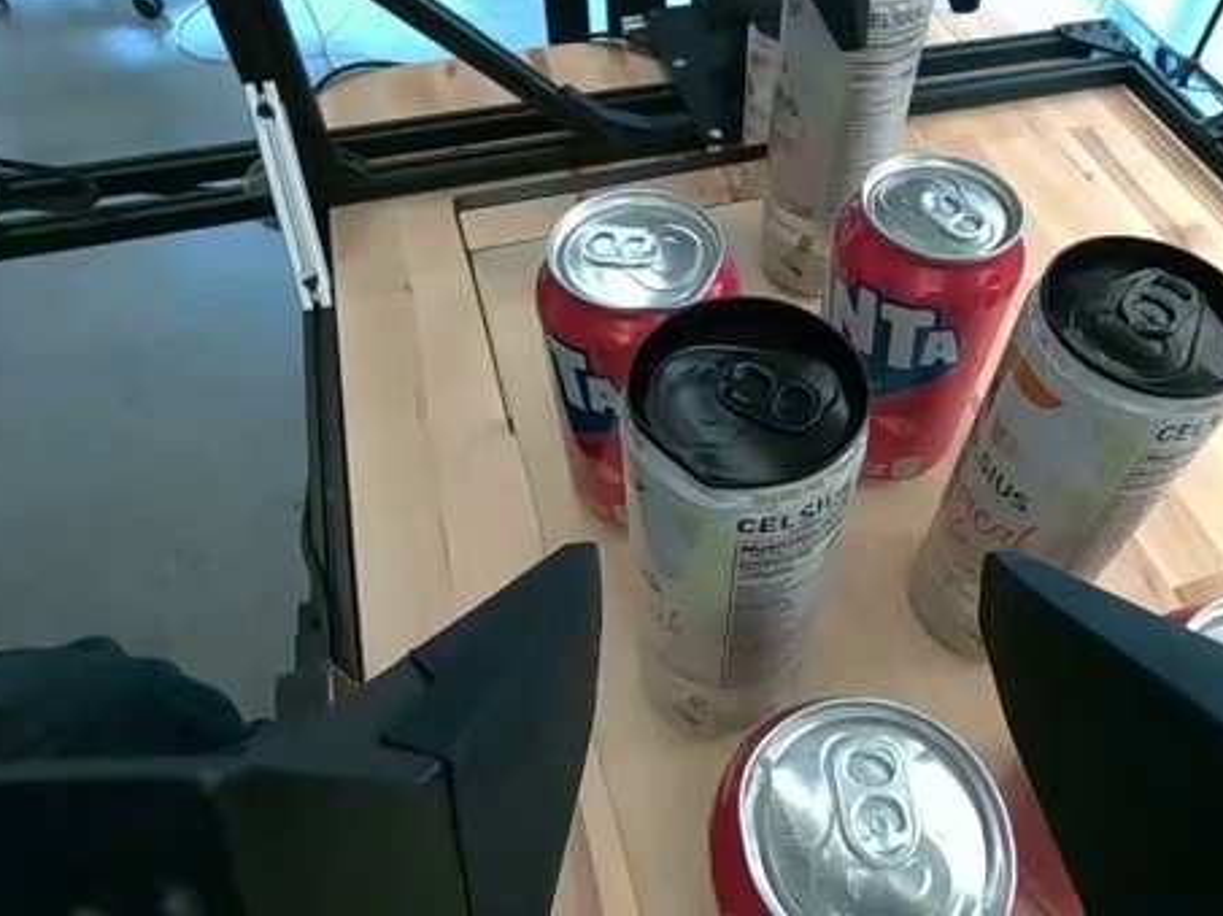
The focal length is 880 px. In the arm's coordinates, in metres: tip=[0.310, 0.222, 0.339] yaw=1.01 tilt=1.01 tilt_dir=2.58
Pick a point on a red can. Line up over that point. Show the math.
Red can: pixel (873, 809)
Where the gripper would land: (785, 774)
Error right in the image ≈ 0.017 m
Error up in the image ≈ -0.007 m
Image right, in the arm's axes = (cos(yaw), sin(yaw)) = (cos(1.01), sin(1.01)) = (0.532, 0.847)
Image up, in the arm's axes = (-sin(yaw), cos(yaw)) = (-0.847, 0.532)
Move = error right × image right + error up × image up = 0.017 × (0.532, 0.847) + (-0.007) × (-0.847, 0.532) = (0.015, 0.011) m
New position = tip + move = (0.310, 0.222) + (0.015, 0.011) = (0.325, 0.233) m
Length of the move = √(0.015² + 0.011²) = 0.019 m
Lined up before the move (within 0.02 m)? 0.019 < 0.02, so yes
